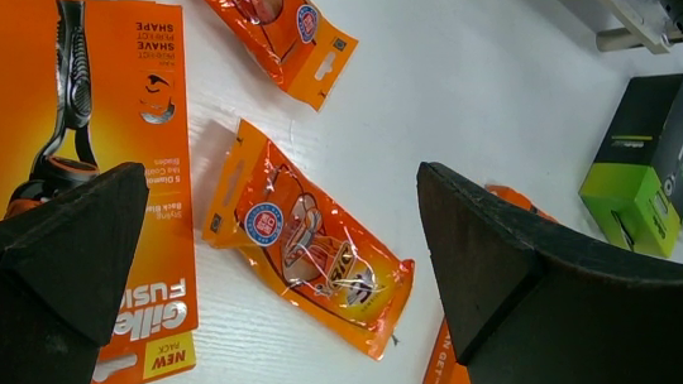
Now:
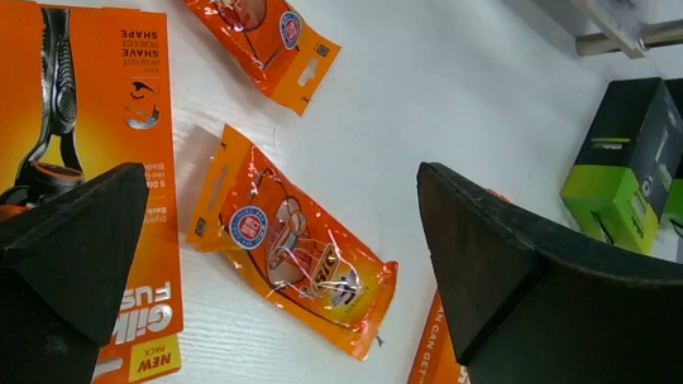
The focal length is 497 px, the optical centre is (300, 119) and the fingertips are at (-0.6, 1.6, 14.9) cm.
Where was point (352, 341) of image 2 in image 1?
[367, 340]
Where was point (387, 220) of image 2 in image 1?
[404, 217]
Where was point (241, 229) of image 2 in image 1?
[257, 226]
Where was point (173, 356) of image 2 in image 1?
[188, 354]
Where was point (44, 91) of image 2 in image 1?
[59, 84]
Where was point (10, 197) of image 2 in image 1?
[25, 191]
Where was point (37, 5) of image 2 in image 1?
out of view
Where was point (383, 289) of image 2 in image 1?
[400, 288]
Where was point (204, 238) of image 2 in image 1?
[219, 234]
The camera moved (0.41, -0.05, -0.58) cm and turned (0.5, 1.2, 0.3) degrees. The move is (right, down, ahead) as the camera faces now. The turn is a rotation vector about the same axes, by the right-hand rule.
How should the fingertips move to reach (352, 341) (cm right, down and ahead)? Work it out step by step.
Match in image 1: (367, 340)
Lens distortion: small
Corrected for the turn = (367, 340) rotated by (-0.5, -1.2, -0.3) degrees = (358, 344)
Shift in x = 358 - 352 = 6 px, too small to triangulate
Depth ≈ 34.8 cm
Right of the camera ≈ 3.6 cm
Down from the camera ≈ 15.7 cm
Offset = (right, down, depth) - fingertips = (3.6, 15.7, 34.8) - (-0.6, 1.6, 14.9) = (4.2, 14.1, 19.9) cm
Between the fingers? no
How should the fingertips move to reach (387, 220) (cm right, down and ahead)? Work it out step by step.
Match in image 1: (404, 217)
Lens distortion: small
Corrected for the turn = (404, 217) rotated by (-0.5, -1.2, -0.3) degrees = (394, 221)
Shift in x = 394 - 387 = 7 px, too small to triangulate
Depth ≈ 38.7 cm
Right of the camera = (x - centre x) · depth / focal length = (387 - 300) · 38.7 / 497 = 6.8 cm
Down from the camera = (y - centre y) · depth / focal length = (220 - 119) · 38.7 / 497 = 7.9 cm
Offset = (right, down, depth) - fingertips = (6.8, 7.9, 38.7) - (-0.6, 1.6, 14.9) = (7.4, 6.3, 23.8) cm
Between the fingers? no
